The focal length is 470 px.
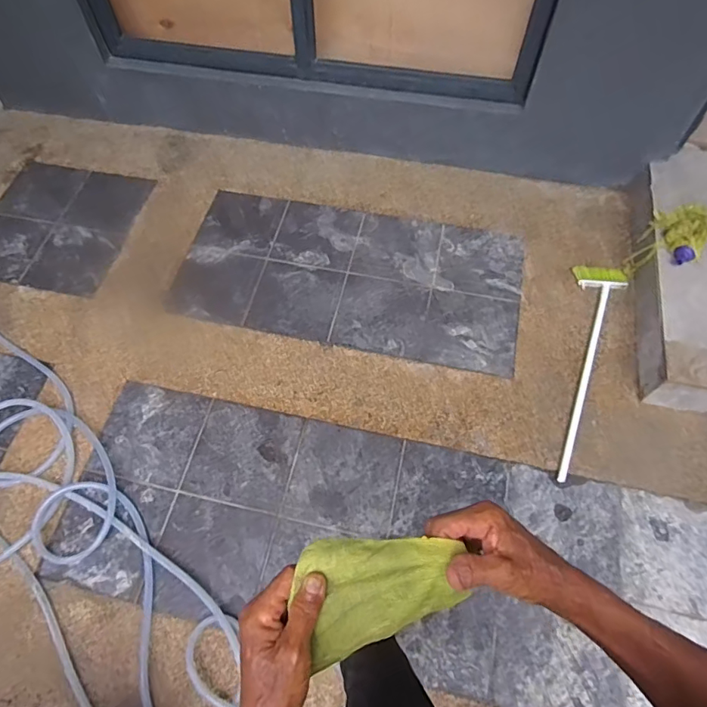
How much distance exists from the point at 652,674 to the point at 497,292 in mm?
1368

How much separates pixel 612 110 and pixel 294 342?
130.1 centimetres

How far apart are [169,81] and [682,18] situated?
171.2 centimetres

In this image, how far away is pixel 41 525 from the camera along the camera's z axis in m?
1.255

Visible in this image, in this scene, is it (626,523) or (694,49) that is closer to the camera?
(626,523)

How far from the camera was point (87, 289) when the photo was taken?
5.448 ft

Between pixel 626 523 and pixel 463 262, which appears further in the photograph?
pixel 463 262

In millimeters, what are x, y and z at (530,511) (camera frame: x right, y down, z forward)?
(479, 430, 1284)

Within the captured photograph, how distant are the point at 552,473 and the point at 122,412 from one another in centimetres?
128.0

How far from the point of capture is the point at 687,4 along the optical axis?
135.8 centimetres

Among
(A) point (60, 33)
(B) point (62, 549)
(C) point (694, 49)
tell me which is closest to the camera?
(B) point (62, 549)

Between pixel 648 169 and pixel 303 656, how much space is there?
76.43 inches

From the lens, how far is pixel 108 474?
4.352 feet

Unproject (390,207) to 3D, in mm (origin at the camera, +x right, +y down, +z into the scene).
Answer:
(140, -556, 1850)

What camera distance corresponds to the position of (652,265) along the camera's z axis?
160.4cm

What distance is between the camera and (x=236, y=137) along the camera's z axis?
2.002 meters

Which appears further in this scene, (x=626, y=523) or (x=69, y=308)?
(x=69, y=308)

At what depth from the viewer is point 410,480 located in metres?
1.324

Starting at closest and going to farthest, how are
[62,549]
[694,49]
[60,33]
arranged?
[62,549] → [694,49] → [60,33]

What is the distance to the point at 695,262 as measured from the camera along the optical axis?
1480 mm

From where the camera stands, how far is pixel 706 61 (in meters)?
1.440

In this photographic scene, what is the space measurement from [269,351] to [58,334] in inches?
28.42

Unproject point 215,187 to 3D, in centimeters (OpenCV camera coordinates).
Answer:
(-54.3, -64.9, 188.4)
